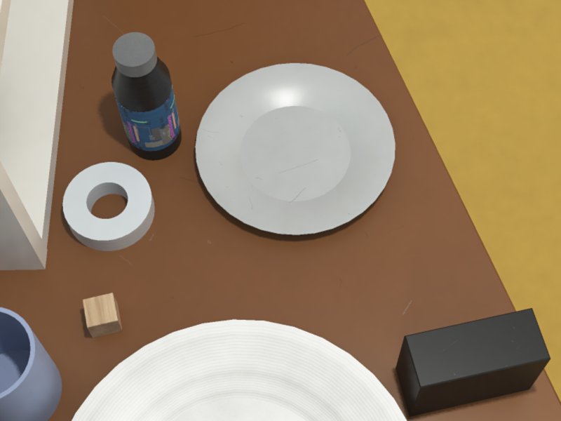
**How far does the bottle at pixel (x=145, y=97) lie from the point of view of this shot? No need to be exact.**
0.72 m

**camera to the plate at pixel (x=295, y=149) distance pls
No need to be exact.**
0.79 m

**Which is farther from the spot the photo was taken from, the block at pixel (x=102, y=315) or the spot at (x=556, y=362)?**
the spot at (x=556, y=362)

